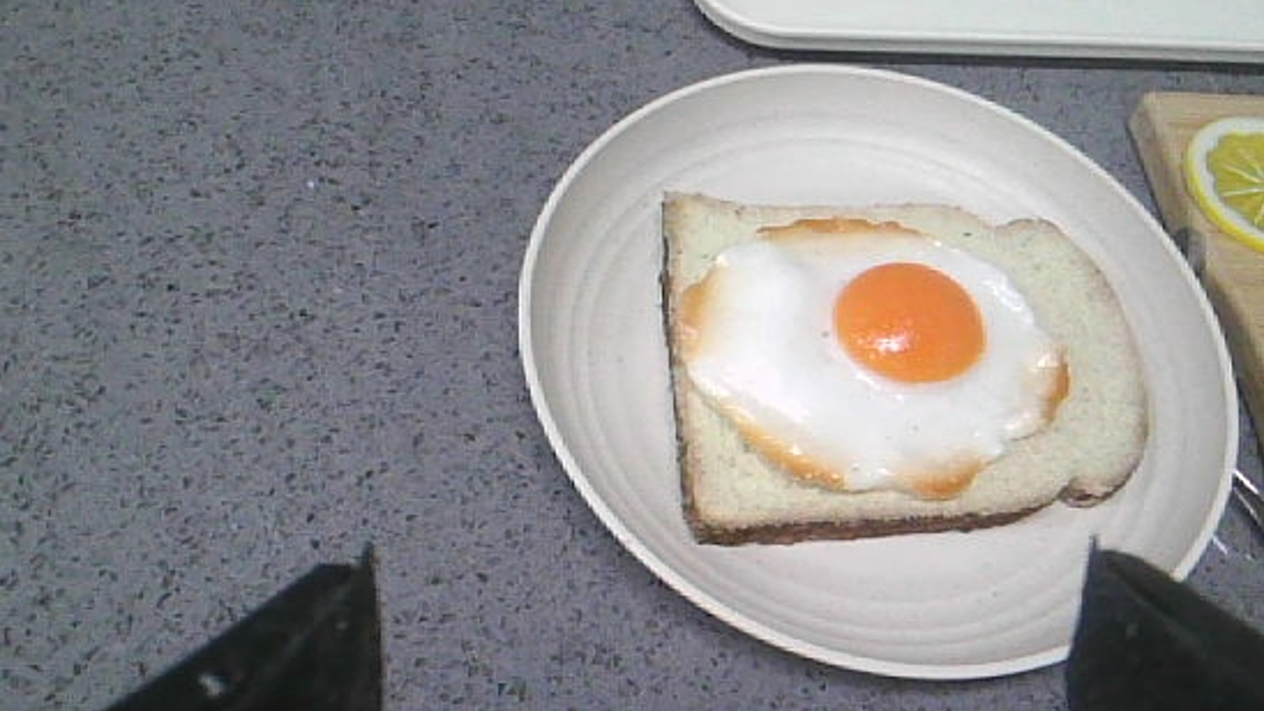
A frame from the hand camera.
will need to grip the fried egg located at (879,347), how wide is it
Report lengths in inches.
3.5 inches
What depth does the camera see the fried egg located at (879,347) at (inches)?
12.0 inches
